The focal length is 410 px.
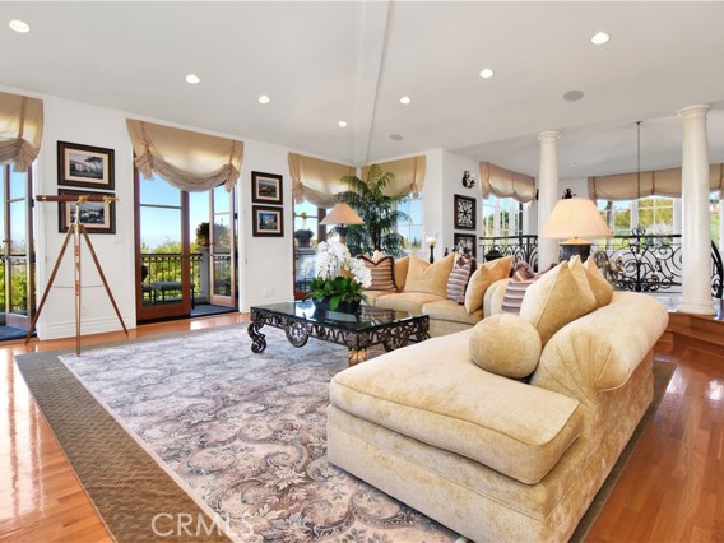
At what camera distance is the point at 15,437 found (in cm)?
215

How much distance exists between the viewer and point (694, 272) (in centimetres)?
501

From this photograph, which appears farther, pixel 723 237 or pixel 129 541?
pixel 723 237

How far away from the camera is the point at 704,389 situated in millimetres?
3082

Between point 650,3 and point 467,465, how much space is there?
433 cm

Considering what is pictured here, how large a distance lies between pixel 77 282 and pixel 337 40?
370 centimetres

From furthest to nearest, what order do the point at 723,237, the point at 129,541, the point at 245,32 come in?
the point at 723,237 → the point at 245,32 → the point at 129,541

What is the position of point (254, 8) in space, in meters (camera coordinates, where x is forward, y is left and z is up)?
(3.79, 1.02, 2.48)

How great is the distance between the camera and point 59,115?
467 centimetres

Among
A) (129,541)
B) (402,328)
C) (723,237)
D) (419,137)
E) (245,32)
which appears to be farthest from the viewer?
(723,237)

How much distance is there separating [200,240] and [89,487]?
563 cm

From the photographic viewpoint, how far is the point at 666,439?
88.9 inches

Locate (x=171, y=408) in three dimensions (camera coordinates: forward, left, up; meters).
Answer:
(2.53, 1.21, -0.87)

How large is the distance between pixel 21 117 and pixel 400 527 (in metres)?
5.48

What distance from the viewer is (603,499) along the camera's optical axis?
168cm

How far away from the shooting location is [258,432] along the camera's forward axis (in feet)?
7.26

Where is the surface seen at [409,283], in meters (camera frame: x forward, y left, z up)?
(4.99, -0.58, -0.15)

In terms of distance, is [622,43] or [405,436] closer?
[405,436]

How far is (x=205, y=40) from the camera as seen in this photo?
416cm

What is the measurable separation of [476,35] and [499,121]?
197 centimetres

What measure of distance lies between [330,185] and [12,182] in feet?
15.6

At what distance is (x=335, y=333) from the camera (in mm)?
3067

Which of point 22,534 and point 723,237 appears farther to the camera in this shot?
point 723,237
